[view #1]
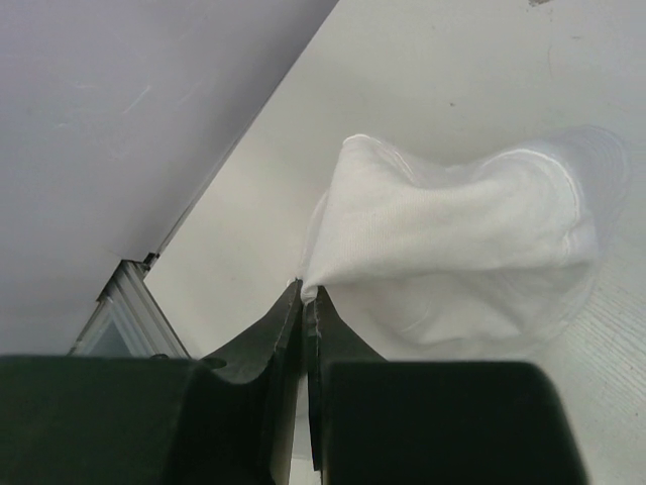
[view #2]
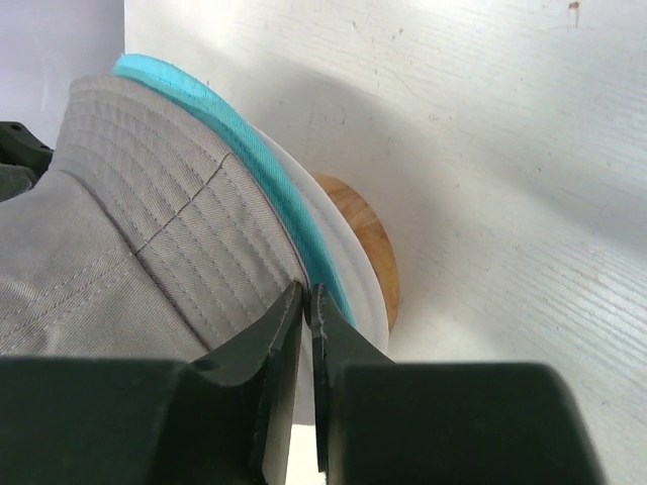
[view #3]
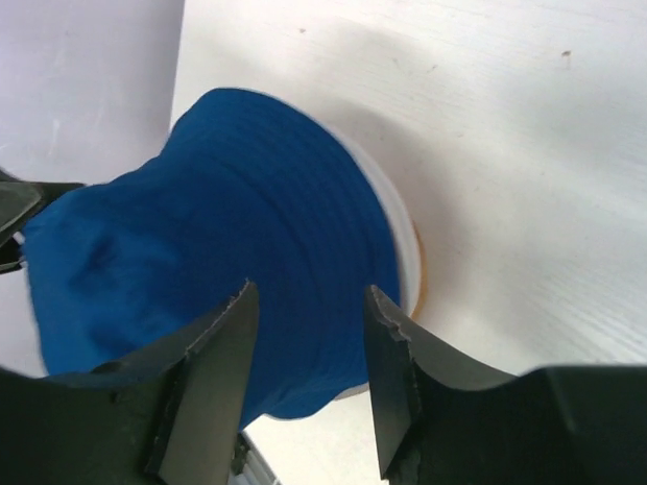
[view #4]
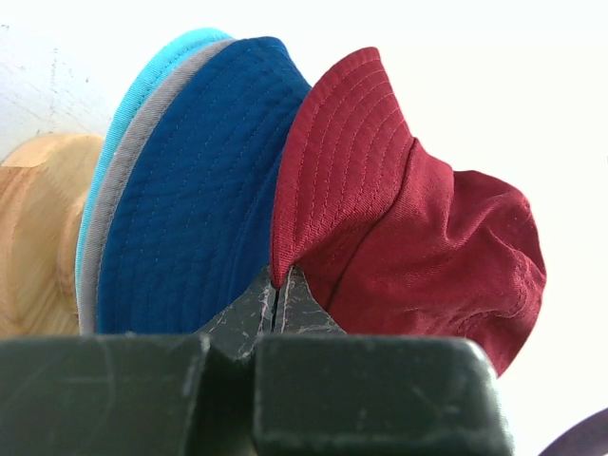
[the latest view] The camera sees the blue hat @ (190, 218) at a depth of fourteen centimetres.
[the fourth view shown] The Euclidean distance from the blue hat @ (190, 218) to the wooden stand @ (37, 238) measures eleven centimetres.
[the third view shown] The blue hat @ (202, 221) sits nineteen centimetres from the camera.
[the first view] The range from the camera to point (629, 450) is thirty-three centimetres.
